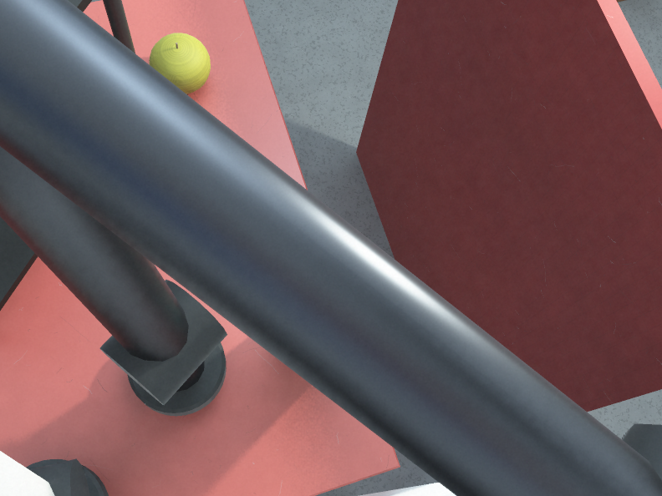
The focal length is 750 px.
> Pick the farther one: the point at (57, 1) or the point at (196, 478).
the point at (196, 478)
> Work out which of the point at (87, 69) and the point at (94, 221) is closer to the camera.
the point at (87, 69)
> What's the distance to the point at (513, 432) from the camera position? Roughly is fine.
~12 inches
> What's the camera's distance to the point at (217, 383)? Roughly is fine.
~34 inches
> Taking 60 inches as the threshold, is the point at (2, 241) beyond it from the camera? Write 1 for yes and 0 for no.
0
